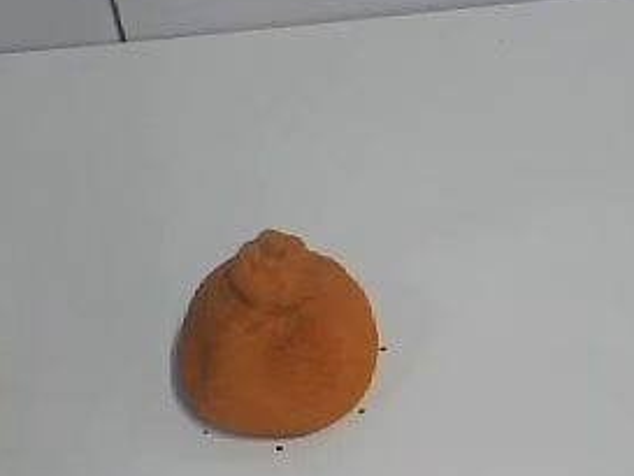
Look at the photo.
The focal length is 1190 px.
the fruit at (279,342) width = 3.1 inches
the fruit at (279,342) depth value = 18.2 inches
